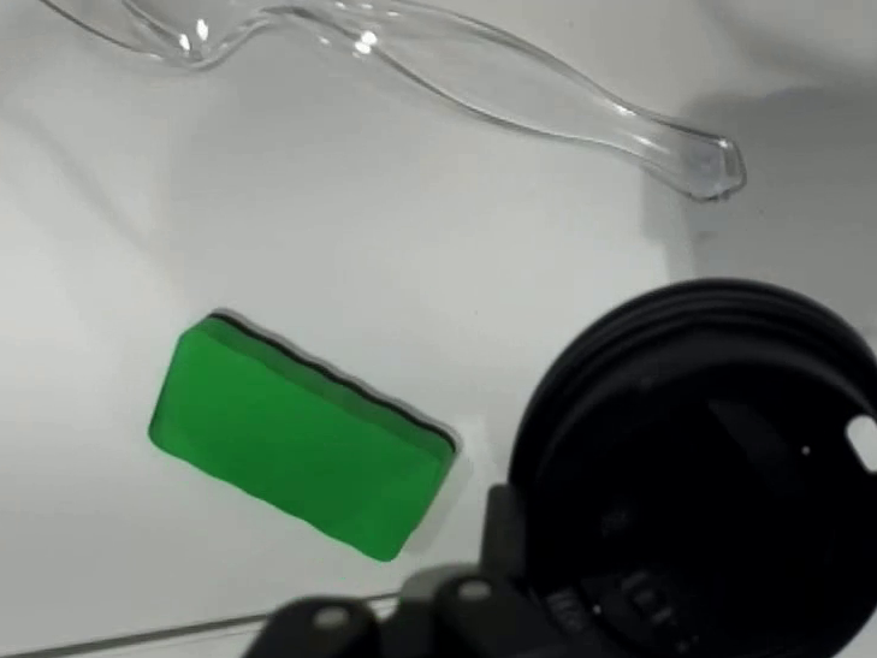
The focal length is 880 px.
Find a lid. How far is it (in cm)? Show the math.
Location: (716, 493)
Edges: (565, 351), (872, 610)
Span in the image = sqrt((872 - 565)^2 + (610 - 351)^2) = 402 px
Physical span: about 7.7 cm
Depth = focal length * physical span / span in the image = 880 * 7.7 / 402 = 16.9 cm
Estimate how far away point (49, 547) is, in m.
0.39
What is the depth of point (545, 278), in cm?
29.9
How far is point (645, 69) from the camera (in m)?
0.27
